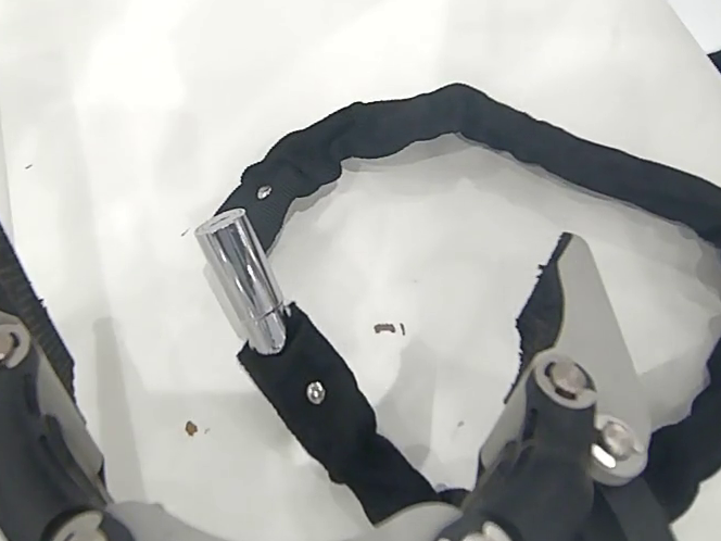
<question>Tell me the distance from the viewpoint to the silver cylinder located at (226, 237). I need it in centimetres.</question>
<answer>16.7 cm.</answer>
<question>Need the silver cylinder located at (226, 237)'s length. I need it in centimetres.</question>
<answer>5.0 cm.</answer>
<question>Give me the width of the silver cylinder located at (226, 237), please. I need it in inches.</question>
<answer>0.7 in.</answer>
